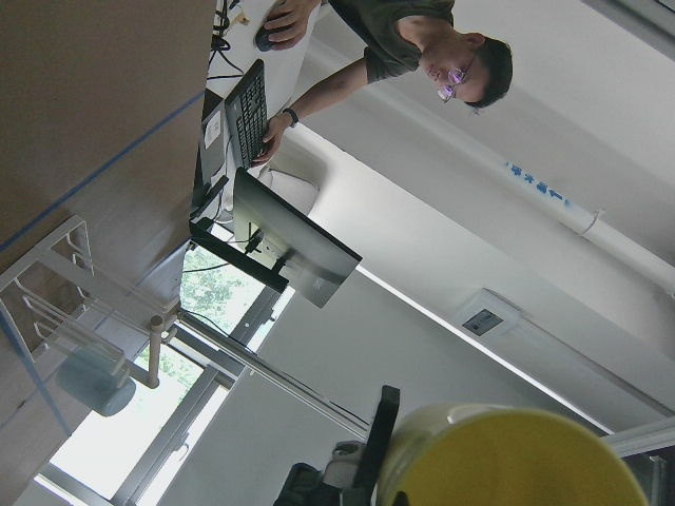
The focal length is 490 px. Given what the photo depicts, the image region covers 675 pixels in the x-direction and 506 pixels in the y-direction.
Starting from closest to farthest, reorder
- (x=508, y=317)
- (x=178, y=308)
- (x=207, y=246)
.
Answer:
1. (x=207, y=246)
2. (x=178, y=308)
3. (x=508, y=317)

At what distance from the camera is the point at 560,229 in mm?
2493

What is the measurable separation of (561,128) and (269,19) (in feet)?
6.454

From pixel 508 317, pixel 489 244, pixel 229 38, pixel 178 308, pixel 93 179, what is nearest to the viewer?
pixel 93 179

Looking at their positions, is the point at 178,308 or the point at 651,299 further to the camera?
the point at 651,299

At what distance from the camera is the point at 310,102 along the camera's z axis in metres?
1.560

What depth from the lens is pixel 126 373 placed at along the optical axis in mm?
623

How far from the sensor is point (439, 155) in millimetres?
2494

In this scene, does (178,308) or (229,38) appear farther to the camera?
(178,308)

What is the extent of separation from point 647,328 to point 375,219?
1433 mm

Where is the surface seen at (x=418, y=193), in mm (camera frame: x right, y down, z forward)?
(387, -301, 2369)

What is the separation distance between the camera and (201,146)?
0.951 meters

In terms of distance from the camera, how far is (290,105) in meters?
1.560

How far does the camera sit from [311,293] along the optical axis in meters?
1.353

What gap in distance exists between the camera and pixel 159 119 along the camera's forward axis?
2.189 ft

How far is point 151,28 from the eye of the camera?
0.535 m

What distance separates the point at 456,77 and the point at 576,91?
128.3 cm

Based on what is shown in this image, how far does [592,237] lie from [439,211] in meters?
0.800

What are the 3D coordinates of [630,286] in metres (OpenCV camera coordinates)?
(1.473, 0.154, 2.469)

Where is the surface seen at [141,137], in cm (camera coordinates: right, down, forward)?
(-26.1, -15.7, 65.2)

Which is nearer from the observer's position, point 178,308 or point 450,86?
point 178,308

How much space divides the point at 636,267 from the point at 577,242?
0.306m

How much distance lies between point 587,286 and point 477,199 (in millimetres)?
681
